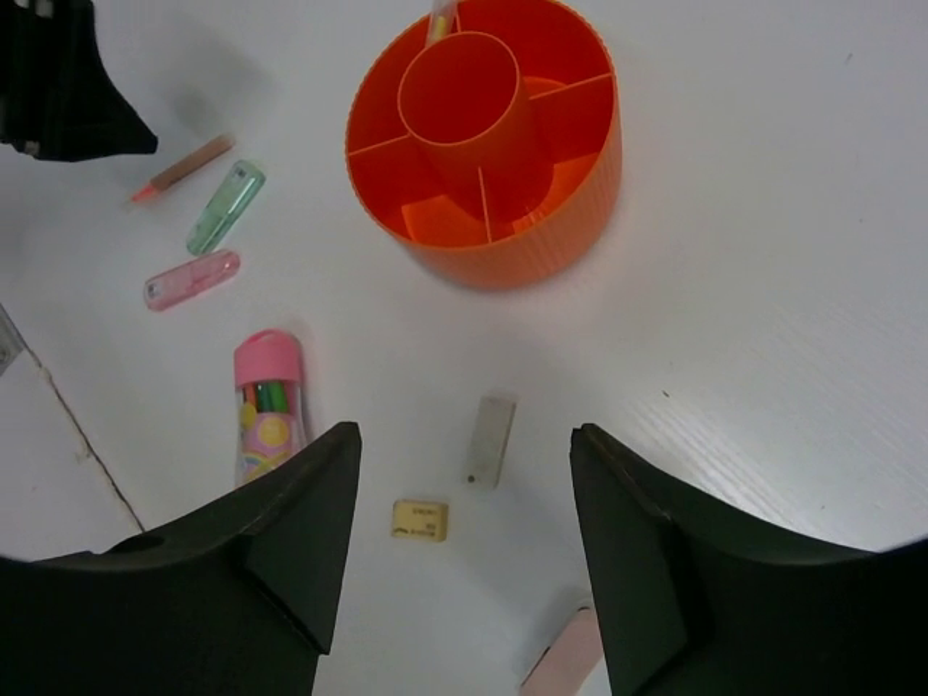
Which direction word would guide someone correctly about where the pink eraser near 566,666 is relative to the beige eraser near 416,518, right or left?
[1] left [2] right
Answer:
2
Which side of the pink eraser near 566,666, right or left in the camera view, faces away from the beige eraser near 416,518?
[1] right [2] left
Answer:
1
